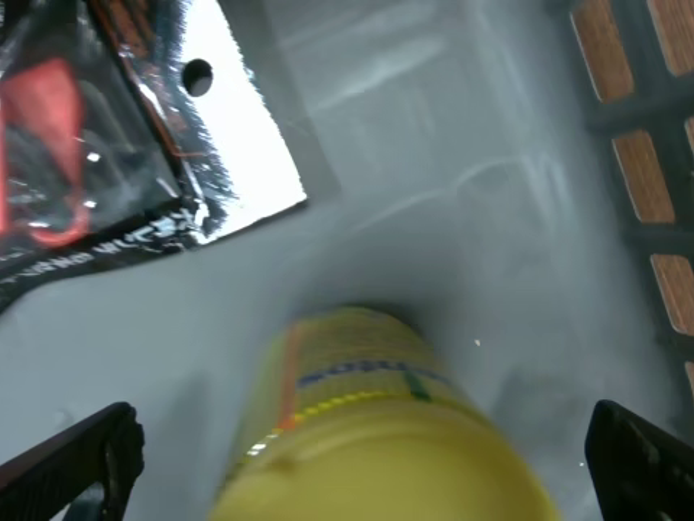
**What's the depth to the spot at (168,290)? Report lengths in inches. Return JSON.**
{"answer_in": 5.5}

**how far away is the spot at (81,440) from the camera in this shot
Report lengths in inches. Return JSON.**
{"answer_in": 3.1}

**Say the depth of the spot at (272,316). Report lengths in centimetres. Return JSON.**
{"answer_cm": 14.4}

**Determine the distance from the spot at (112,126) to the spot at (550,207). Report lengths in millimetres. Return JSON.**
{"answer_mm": 129}

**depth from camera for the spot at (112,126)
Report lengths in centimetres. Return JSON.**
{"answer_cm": 13.0}

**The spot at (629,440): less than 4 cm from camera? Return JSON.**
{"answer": false}

